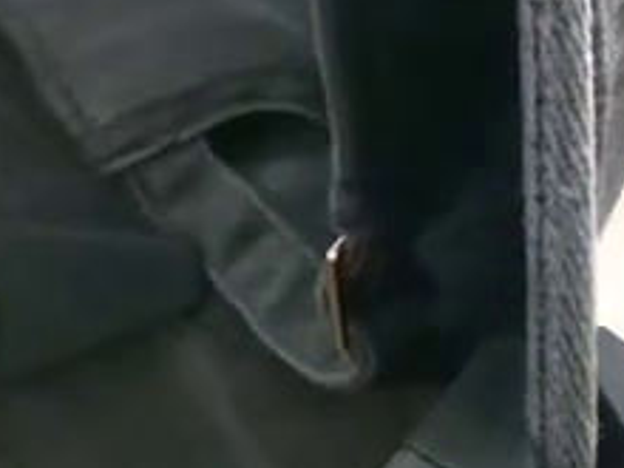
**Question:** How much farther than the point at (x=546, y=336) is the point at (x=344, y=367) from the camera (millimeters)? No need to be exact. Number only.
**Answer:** 74

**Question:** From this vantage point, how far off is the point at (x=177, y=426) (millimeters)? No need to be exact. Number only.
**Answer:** 183

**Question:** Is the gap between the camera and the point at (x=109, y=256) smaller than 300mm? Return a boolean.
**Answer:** True

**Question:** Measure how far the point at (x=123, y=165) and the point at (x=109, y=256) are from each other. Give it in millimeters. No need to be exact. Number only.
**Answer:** 17

